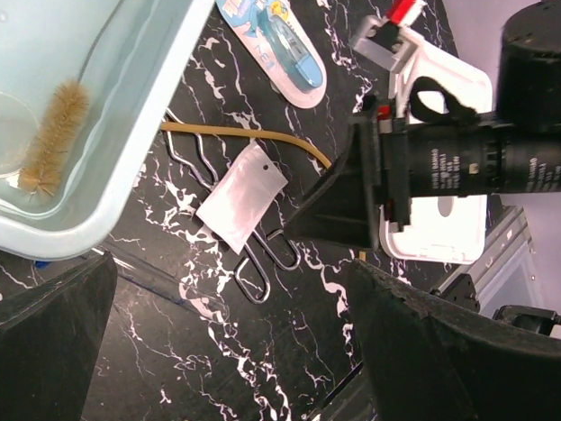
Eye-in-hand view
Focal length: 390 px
Q1. Distance, the spot at pixel (150, 353) to the spot at pixel (94, 269), in centimeters? Format: JSON
A1. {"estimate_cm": 23.9}

Q2. farther from camera: the spot at pixel (128, 96) or the spot at pixel (31, 142)? Format: JSON
A2. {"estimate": "spot at pixel (31, 142)"}

Q3. which is deeper the spot at pixel (375, 203) or the spot at pixel (94, 269)
Format: JSON
A3. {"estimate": "spot at pixel (375, 203)"}

